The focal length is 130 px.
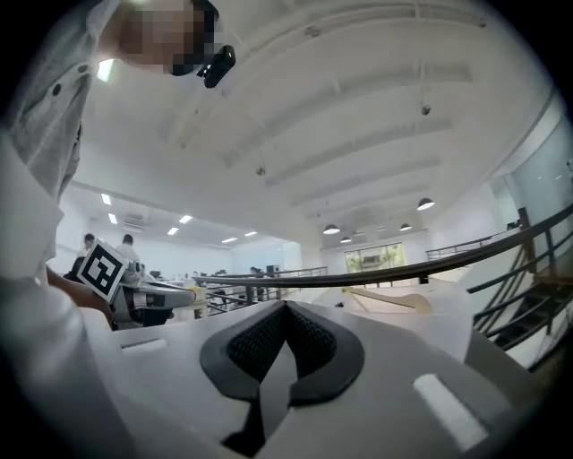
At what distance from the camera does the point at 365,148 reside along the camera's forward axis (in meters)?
2.897

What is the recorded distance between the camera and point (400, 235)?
216.82 inches

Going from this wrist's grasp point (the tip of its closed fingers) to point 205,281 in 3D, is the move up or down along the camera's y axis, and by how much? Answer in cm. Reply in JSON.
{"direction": "down", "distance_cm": 57.1}

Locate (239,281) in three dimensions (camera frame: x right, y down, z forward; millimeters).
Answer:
(-475, 472, 1285)

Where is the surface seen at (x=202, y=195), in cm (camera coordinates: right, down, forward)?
(-172.1, -77.8, 247.9)

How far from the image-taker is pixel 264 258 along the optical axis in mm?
5927

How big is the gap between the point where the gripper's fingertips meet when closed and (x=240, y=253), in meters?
6.428

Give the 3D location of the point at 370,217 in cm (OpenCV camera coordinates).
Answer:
(413.1, -81.8, 612.6)

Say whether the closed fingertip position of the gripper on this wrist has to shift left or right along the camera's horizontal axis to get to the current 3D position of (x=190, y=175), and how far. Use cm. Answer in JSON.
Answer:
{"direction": "left", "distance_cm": 191.7}

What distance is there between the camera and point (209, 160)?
2642 millimetres

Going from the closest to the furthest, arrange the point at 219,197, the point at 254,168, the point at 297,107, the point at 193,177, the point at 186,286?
1. the point at 186,286
2. the point at 297,107
3. the point at 193,177
4. the point at 219,197
5. the point at 254,168

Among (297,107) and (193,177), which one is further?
(193,177)

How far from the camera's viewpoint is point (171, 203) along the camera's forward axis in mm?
1923

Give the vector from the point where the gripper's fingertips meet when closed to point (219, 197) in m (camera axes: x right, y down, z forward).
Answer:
(-1.508, -0.870, 2.734)

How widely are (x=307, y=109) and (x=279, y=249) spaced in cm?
499.0

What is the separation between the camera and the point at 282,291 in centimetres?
440.4

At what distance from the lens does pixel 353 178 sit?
13.413 ft

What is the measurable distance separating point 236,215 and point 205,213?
0.834 m

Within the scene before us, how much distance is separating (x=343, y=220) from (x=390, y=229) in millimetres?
2423

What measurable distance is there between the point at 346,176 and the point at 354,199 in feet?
4.497

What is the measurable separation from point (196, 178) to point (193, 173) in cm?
12.6

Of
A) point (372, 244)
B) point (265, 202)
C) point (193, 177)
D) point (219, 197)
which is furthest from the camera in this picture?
point (372, 244)

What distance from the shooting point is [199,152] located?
2.422 meters

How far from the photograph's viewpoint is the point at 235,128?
7.237 feet

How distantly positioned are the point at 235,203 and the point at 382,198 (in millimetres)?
5205

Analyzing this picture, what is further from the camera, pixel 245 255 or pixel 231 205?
pixel 245 255

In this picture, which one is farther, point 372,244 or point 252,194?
point 372,244
